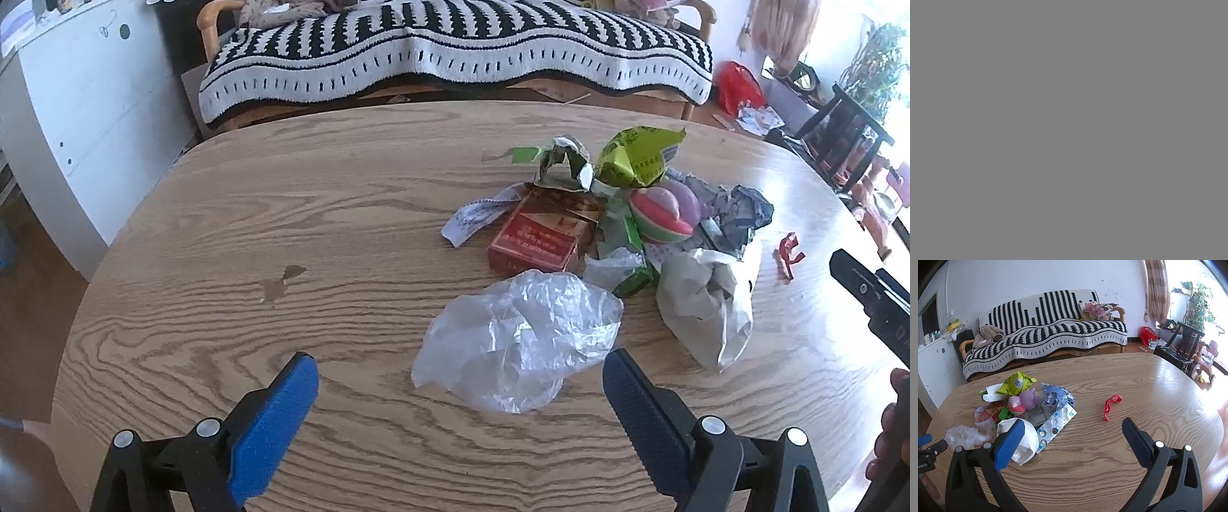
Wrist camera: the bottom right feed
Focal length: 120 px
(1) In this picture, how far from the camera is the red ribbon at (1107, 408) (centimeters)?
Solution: approximately 24.5 centimeters
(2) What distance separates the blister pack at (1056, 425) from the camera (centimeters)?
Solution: approximately 20.7 centimeters
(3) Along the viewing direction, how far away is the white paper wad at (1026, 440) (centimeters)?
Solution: approximately 16.3 centimeters
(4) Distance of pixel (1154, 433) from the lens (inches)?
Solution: approximately 7.2 inches
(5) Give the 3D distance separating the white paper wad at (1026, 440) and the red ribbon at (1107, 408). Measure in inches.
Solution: approximately 6.7 inches
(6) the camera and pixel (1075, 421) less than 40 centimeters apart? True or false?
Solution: true
